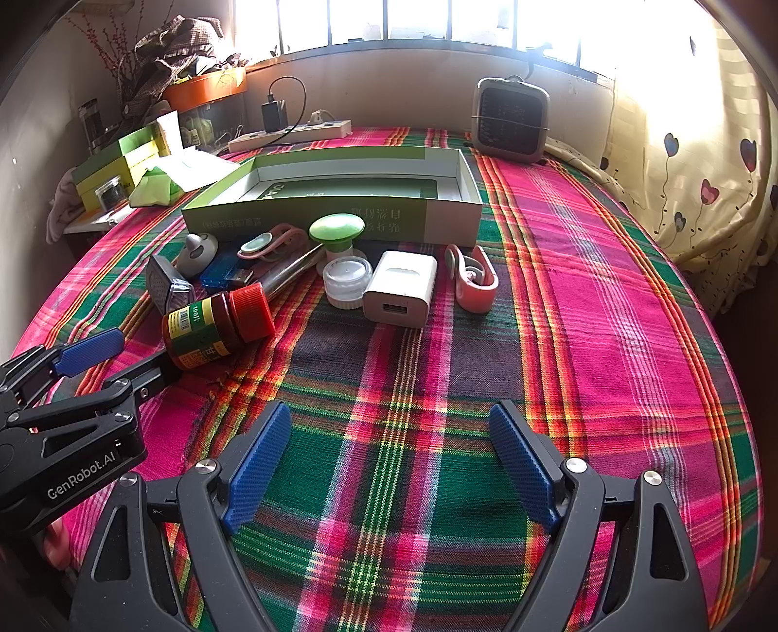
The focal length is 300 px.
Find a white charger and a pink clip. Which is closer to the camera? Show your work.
White charger: at (398, 295), depth ≈ 14.3 cm
Pink clip: at (476, 282), depth ≈ 16.6 cm
Comparison: 14.3 < 16.6
Closer to the camera: white charger
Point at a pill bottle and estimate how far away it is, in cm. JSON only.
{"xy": [212, 327], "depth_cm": 12.3}
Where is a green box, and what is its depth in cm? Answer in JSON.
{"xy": [401, 178], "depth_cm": 29.5}
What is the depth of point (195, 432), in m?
0.113
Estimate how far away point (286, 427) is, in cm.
11.0
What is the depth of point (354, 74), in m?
0.505
